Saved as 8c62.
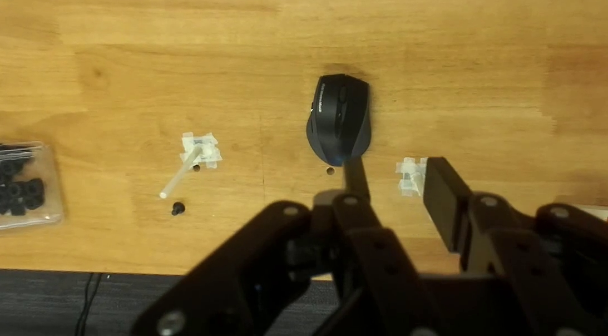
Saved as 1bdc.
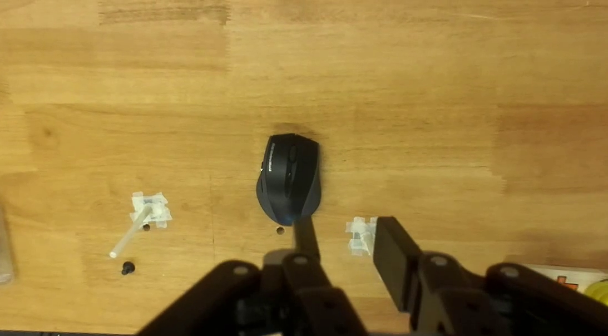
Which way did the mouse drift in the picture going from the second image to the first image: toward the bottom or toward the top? toward the top
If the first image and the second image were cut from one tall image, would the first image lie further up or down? down
